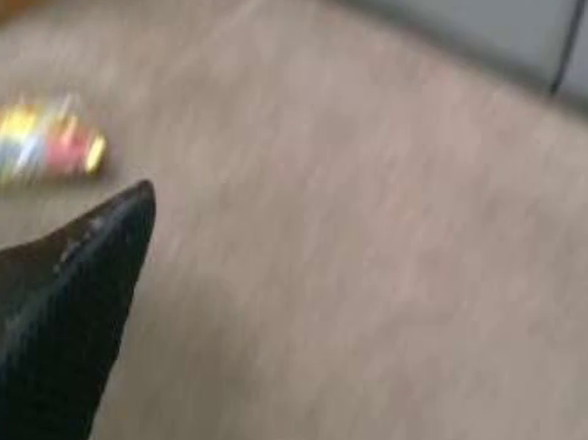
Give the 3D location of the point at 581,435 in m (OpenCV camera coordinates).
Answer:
(0.185, 0.105, 0.371)

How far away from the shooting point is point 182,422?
1.241 ft

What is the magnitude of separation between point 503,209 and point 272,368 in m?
0.228

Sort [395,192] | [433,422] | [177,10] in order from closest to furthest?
1. [433,422]
2. [395,192]
3. [177,10]

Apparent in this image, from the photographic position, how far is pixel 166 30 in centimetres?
65.5

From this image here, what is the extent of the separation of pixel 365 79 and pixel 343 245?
0.192 metres

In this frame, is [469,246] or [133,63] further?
[133,63]

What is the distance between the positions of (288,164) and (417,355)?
184 millimetres

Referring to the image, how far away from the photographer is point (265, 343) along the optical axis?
0.414 meters

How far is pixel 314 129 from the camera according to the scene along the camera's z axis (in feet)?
1.837

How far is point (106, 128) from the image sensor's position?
55.7cm

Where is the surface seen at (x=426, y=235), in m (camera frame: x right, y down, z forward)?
(0.107, 0.009, 0.477)

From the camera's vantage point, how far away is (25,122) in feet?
1.694

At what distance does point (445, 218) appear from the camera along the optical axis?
0.489 metres

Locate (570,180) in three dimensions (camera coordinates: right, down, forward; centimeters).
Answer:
(25.1, -2.7, 52.0)

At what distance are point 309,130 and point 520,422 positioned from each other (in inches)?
10.82

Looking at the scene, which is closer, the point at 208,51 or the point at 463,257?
the point at 463,257

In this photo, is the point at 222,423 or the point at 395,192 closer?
the point at 222,423

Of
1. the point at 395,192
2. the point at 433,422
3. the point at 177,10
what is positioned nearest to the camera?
the point at 433,422

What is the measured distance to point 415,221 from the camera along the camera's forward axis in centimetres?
48.7

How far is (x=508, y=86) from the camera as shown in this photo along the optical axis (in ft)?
2.005

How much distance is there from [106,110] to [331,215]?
0.230m

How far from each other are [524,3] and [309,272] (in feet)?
1.086
